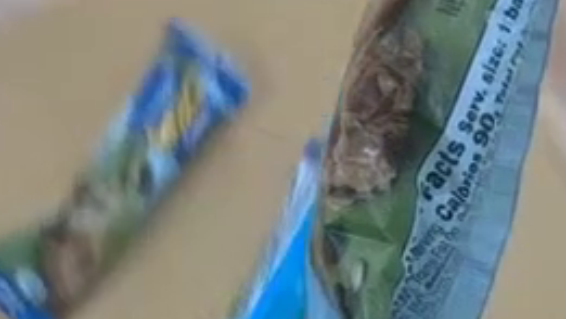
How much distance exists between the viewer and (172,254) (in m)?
0.279

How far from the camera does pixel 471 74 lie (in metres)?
0.104

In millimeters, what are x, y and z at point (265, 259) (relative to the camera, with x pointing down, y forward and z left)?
(37, 259, 6)

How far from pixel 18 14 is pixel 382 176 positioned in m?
0.290

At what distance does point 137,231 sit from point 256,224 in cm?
4.8

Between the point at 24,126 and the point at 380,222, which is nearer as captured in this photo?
the point at 380,222

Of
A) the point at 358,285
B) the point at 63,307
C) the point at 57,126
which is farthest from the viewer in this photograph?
the point at 57,126

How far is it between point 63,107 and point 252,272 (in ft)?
0.387

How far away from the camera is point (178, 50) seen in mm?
298

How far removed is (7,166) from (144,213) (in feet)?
0.237

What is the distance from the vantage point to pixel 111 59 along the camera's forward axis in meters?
0.327

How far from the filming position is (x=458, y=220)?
0.106m

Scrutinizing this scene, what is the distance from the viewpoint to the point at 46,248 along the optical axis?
0.265 metres

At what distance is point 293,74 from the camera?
0.314 m

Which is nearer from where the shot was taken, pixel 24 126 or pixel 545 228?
pixel 545 228

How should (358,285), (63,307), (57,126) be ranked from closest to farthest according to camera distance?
(358,285) < (63,307) < (57,126)

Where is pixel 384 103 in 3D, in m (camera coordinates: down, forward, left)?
(-0.008, 0.106, -0.015)

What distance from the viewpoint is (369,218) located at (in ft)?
0.332

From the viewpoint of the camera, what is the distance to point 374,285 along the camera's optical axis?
9.9cm

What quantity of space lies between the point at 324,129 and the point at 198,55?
2.40 inches

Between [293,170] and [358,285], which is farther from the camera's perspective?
[293,170]

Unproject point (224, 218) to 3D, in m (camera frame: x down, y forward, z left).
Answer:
(0.024, 0.284, 0.024)

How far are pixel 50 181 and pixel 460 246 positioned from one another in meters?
0.231
